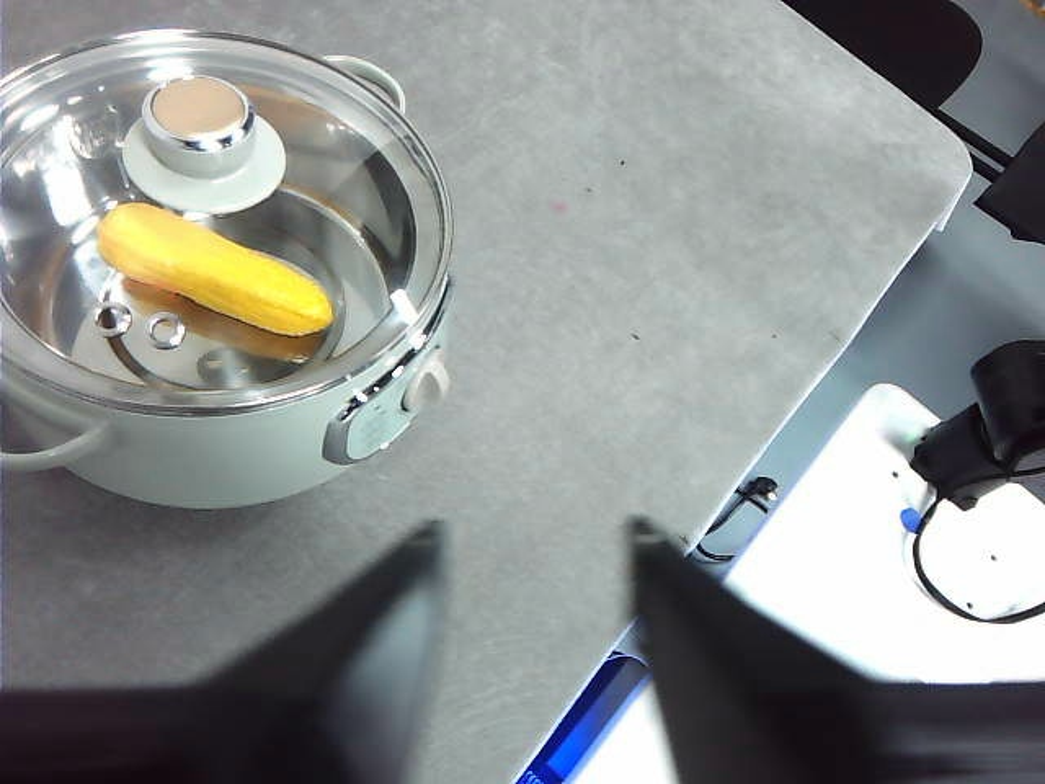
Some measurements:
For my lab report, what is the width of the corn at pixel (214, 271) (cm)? 4.3 centimeters.
